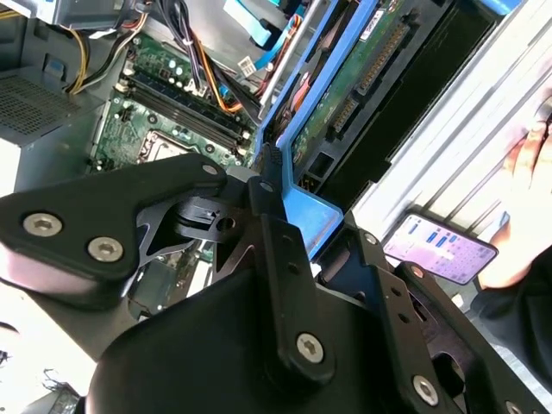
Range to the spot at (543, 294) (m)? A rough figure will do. Approximately 0.51 metres.
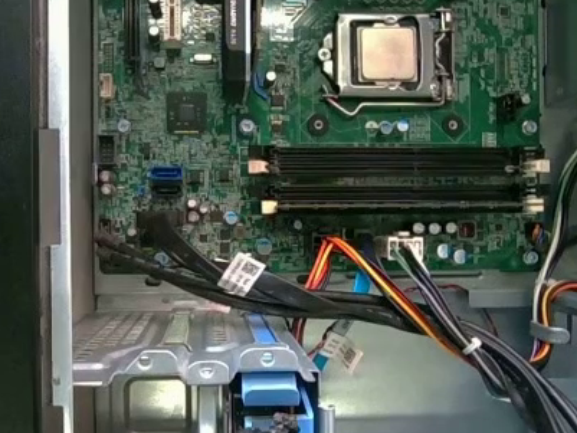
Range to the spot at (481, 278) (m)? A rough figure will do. Approximately 0.34 metres.
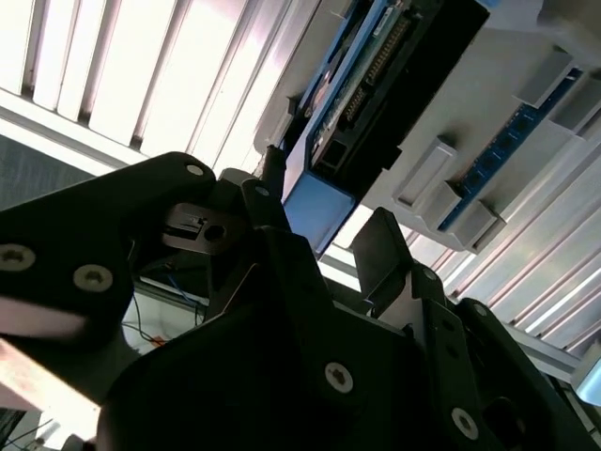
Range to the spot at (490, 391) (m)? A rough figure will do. Approximately 0.10 metres.
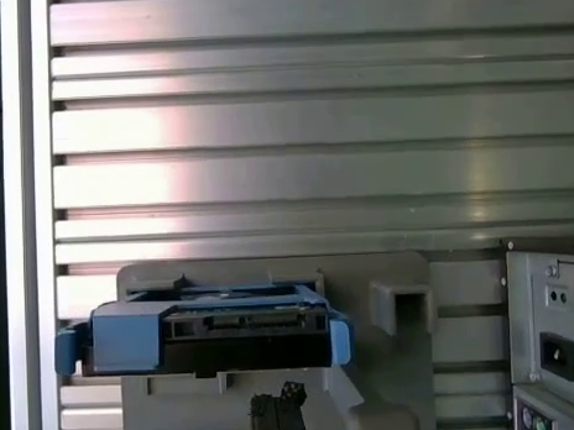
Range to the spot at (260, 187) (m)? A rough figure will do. Approximately 0.35 metres.
